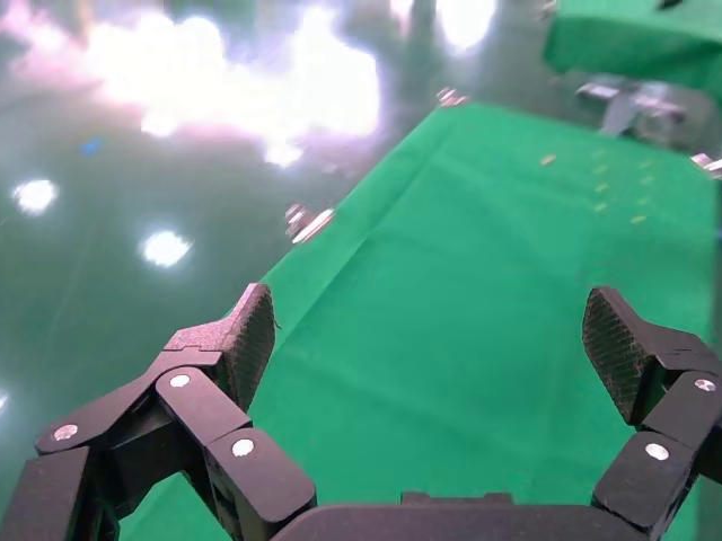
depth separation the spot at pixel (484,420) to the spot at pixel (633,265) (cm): 15.9
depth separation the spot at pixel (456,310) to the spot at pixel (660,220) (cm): 11.4
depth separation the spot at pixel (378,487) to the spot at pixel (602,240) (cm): 24.9
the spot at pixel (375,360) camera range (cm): 59.4
